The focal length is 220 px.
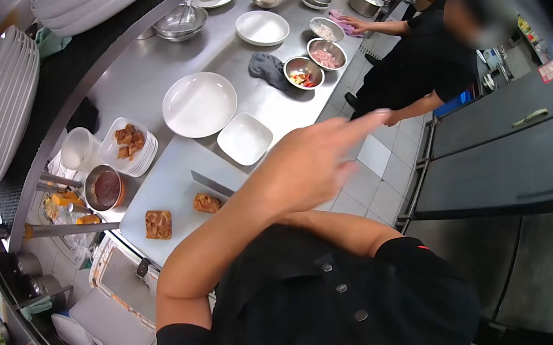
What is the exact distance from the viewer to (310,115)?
2.646 ft

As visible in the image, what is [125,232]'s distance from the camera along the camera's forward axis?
0.55m

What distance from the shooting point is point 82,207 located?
19.29 inches

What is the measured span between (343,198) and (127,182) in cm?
148.4

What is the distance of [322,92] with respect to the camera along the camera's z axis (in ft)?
2.67

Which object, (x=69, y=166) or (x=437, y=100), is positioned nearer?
(x=69, y=166)

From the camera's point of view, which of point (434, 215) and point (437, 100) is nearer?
point (437, 100)

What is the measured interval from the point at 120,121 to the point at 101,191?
0.25m

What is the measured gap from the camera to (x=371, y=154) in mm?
1808

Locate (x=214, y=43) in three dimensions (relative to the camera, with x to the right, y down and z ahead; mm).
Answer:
(-253, -559, 777)

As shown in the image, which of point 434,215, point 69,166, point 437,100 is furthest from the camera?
point 434,215

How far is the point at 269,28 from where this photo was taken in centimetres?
81.6

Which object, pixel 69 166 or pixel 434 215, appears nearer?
pixel 69 166

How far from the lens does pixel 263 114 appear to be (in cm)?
74.8

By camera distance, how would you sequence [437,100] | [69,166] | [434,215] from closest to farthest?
[69,166] → [437,100] → [434,215]

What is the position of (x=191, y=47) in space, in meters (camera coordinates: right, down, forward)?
(-0.367, -0.570, 0.801)

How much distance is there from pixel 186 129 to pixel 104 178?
346 mm

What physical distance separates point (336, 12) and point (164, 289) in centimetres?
138.3

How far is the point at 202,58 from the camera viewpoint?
768mm

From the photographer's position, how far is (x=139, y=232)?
1.842 feet

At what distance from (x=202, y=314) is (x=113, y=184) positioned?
0.57 m

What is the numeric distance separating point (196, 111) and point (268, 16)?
594 mm

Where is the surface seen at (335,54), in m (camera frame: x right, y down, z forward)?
(0.266, -0.518, 0.818)
